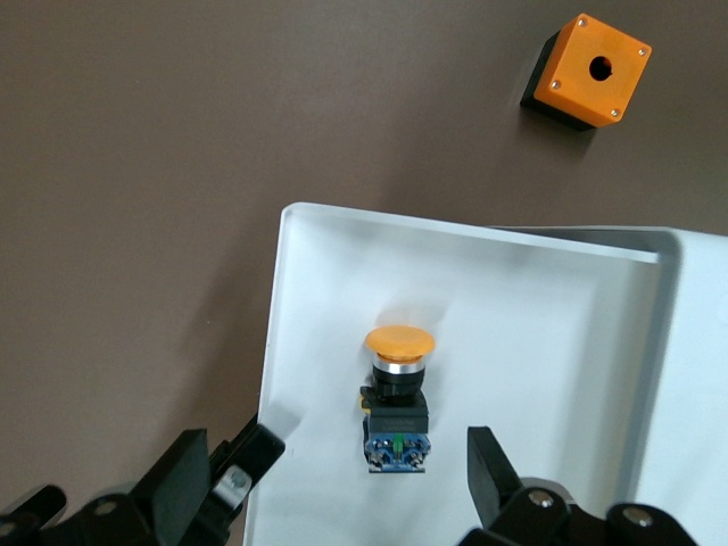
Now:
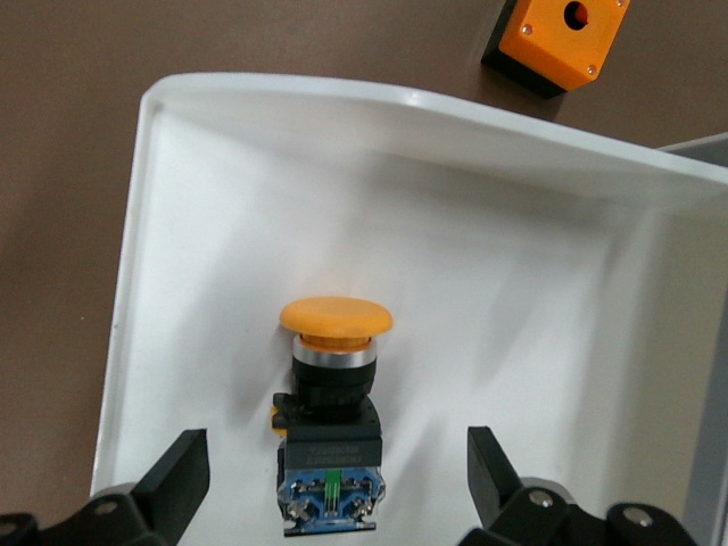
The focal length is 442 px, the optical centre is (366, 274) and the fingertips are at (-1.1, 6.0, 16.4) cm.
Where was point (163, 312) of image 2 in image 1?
[293, 336]
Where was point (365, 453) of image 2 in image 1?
[418, 425]
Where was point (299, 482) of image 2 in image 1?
[377, 441]
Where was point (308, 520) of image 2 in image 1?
[383, 464]
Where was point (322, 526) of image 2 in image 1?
[392, 468]
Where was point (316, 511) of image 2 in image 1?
[388, 459]
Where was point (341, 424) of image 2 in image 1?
[403, 406]
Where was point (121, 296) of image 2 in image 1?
[270, 327]
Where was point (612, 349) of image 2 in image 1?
[600, 360]
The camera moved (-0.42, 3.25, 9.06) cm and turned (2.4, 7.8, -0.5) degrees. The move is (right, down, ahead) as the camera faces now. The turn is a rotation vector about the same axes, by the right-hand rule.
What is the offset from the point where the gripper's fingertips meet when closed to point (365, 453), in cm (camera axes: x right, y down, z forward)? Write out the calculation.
Same point in image 1: (418, 425)
Lens distortion: small
With the camera's turn undone = (418, 425) rotated by (-2.4, -7.8, 0.5) degrees = (357, 445)
Disparity in x = 357 - 365 = -8 px, too small to triangulate
Depth ≈ 14.6 cm
Right of the camera = (x - centre x) * depth / focal length = (365 - 366) * 14.6 / 442 = 0.0 cm
Down from the camera = (y - centre y) * depth / focal length = (453 - 274) * 14.6 / 442 = 5.9 cm
Offset = (right, down, depth) - fingertips = (0.0, 5.9, 14.6) - (-1.1, 6.0, 16.4) = (1.1, -0.1, -1.8) cm
Between the fingers? yes
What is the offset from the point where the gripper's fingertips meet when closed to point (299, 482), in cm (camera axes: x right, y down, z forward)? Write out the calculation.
Same point in image 1: (377, 441)
Lens distortion: small
With the camera's turn undone = (377, 441) rotated by (-2.4, -7.8, 0.5) degrees = (315, 463)
Disparity in y = 463 - 482 = -19 px
Pixels from centre = 463 - 274 = 189 px
Depth = (focal length * move down - pixels from centre * move ahead) / disparity = (442 * 3.25 - 189 * 9.06) / (-19) = (1436.5 - 1712.34) / (-19) = -275.84 / (-19) = 14.5 cm
Right of the camera = (x - centre x) * depth / focal length = (299 - 366) * 14.5 / 442 = -2.2 cm
Down from the camera = (y - centre y) * depth / focal length = (482 - 274) * 14.5 / 442 = 6.8 cm
Offset = (right, down, depth) - fingertips = (-2.2, 6.8, 14.5) - (-1.1, 6.0, 16.4) = (-1.1, 0.8, -1.9) cm
Between the fingers? yes
